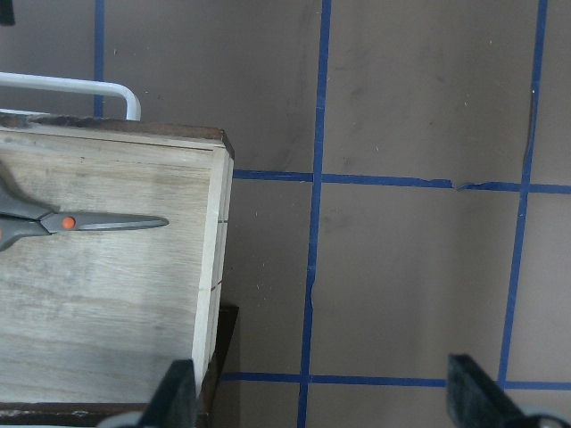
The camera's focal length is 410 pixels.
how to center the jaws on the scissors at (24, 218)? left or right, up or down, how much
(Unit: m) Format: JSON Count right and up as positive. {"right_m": -0.235, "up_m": 0.035}
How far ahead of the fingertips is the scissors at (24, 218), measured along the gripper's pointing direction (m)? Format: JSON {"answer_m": 0.190}
